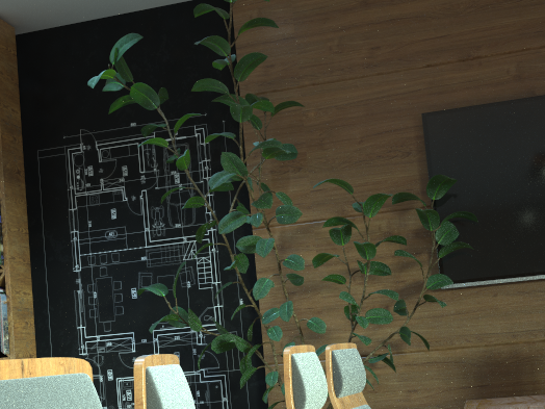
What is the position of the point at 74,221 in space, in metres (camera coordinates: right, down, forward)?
(-1.47, 0.12, 6.78)

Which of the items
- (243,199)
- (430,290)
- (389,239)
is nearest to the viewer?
(389,239)

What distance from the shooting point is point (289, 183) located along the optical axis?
6.35m

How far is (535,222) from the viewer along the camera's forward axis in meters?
5.89

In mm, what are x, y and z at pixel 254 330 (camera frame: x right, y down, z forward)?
(-127, 875, 6365)

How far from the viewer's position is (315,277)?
6220 mm

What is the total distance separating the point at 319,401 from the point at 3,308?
3.90m

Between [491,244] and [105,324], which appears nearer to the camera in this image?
[491,244]

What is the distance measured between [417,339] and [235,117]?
6.66ft

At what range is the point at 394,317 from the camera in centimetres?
607

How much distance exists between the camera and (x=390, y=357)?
19.4 ft

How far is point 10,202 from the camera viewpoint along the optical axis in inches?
254

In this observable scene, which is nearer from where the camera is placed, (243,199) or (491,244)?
(491,244)

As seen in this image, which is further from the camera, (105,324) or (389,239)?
(105,324)

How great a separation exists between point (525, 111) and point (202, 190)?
7.36 ft

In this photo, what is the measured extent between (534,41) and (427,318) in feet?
6.29

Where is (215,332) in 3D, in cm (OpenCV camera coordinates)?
(-40, 90, 642)

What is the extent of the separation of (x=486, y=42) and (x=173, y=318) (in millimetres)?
2727

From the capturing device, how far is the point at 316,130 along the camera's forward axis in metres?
6.36

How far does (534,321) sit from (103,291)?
9.80 ft

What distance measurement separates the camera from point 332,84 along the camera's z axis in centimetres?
638

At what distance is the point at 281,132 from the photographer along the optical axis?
6415mm

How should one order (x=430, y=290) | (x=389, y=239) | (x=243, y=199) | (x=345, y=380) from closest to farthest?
1. (x=345, y=380)
2. (x=389, y=239)
3. (x=430, y=290)
4. (x=243, y=199)
